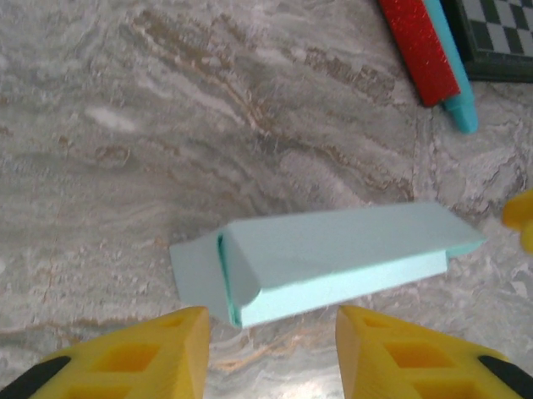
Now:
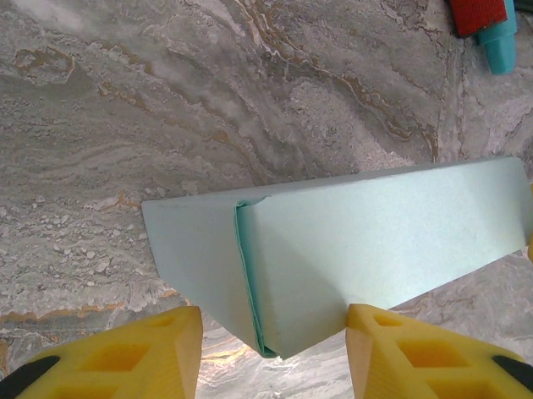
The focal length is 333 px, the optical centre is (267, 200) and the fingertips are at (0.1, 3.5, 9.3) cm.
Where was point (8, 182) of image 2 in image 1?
[86, 229]
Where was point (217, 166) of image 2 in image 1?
[224, 217]
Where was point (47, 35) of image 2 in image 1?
[114, 137]
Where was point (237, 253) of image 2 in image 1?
[218, 263]
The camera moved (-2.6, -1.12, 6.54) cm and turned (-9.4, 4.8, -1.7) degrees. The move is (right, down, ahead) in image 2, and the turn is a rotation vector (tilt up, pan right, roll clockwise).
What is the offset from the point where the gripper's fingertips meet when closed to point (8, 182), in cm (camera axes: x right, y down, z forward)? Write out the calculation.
In image 1: (86, 229)
Lens distortion: small
Corrected for the turn = (86, 229) rotated by (9.4, -4.8, 1.7) degrees = (48, 168)
Shift in x = 48 − 8 = 40 px
Pixels from centre = 48 − 267 = -219 px
Depth = (focal length × move right − pixels from centre × move ahead) ÷ shift = (333 × (-2.6) − (-219) × 6.54) ÷ 40 = (-865.8 − (-1432.26)) ÷ 40 = 566.46 ÷ 40 = 14.2 cm
Right of the camera = (x − centre x) × depth ÷ focal length = (8 − 267) × 14.2 ÷ 333 = -11.0 cm
Down from the camera = (y − centre y) × depth ÷ focal length = (182 − 200) × 14.2 ÷ 333 = -0.8 cm
From the fingertips = (right, down, depth) − fingertips = (-11.0, -0.8, 14.2) − (0.1, 3.5, 9.3) = (-11.1, -4.3, 4.9) cm
If I closed now, would that point be between the fingertips? no
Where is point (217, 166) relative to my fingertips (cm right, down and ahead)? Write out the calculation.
In image 1: (224, 217)
Lens distortion: small
Corrected for the turn = (224, 217) rotated by (9.4, -4.8, 1.7) degrees = (195, 160)
Shift in x = 195 − 217 = -22 px
Pixels from centre = 195 − 267 = -72 px
Depth = (focal length × move right − pixels from centre × move ahead) ÷ shift = (333 × (-2.6) − (-72) × 6.54) ÷ (-22) = (-865.8 − (-470.88)) ÷ (-22) = -394.92 ÷ (-22) = 18.0 cm
Right of the camera = (x − centre x) × depth ÷ focal length = (217 − 267) × 18.0 ÷ 333 = -2.7 cm
Down from the camera = (y − centre y) × depth ÷ focal length = (166 − 200) × 18.0 ÷ 333 = -1.8 cm
From the fingertips = (right, down, depth) − fingertips = (-2.7, -1.8, 18.0) − (0.1, 3.5, 9.3) = (-2.8, -5.3, 8.7) cm
If I closed now, would that point be between the fingertips? no
